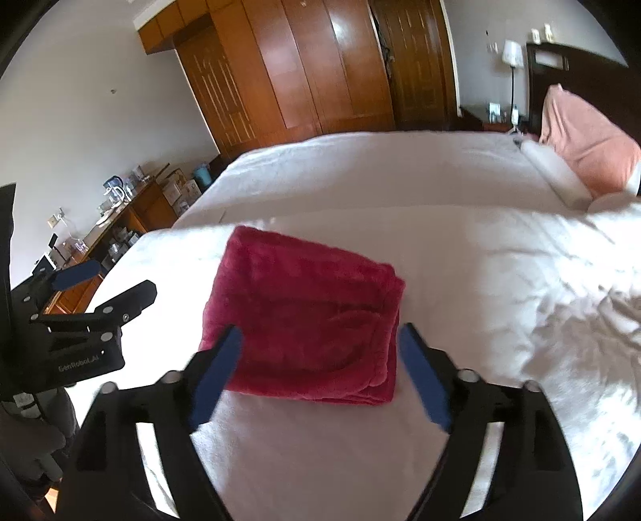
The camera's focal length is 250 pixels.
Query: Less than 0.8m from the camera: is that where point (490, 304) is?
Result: Yes.
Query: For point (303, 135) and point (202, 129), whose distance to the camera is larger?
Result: Point (202, 129).
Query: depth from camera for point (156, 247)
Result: Around 0.75m.
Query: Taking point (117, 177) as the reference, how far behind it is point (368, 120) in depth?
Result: Around 0.59m.
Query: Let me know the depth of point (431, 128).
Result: Around 2.54m.
